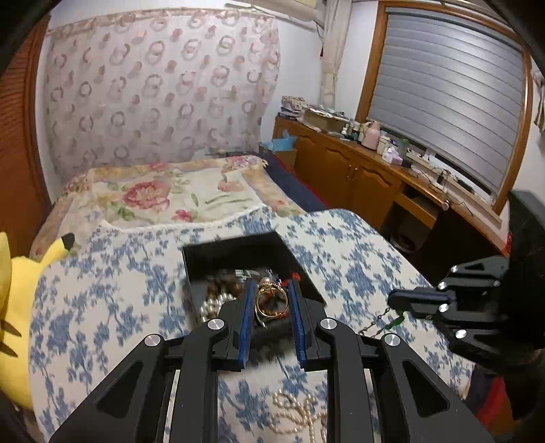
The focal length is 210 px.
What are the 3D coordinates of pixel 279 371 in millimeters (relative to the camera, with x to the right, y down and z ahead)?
(8, 151, 190)

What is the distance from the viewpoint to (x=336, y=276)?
1.045 feet

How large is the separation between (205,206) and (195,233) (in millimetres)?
595

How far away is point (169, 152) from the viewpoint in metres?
1.73

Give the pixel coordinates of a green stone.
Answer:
[395, 321]

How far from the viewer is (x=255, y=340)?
18.6cm

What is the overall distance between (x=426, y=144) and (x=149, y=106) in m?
2.35

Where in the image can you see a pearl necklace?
[300, 414]

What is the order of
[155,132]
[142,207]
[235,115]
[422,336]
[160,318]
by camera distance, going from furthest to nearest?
[235,115] → [155,132] → [142,207] → [422,336] → [160,318]

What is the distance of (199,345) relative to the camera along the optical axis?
6.5 centimetres

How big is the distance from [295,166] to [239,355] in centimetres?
202.5

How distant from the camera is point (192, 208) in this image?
0.87m

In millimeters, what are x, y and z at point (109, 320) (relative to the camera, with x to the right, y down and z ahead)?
(-201, 109, 184)

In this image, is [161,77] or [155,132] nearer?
[161,77]

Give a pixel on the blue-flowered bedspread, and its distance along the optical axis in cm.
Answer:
(102, 307), 19.2 cm

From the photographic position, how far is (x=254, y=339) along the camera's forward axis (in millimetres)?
181

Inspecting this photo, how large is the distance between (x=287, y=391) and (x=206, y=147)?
2105 mm

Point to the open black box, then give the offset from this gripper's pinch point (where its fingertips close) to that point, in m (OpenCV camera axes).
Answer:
[238, 250], offset (-0.043, -0.010, 0.142)

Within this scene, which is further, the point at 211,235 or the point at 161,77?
the point at 161,77

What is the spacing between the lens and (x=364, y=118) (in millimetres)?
1642

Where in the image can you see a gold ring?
[271, 300]

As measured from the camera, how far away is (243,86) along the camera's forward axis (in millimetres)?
1644

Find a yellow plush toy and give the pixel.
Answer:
[14,307]
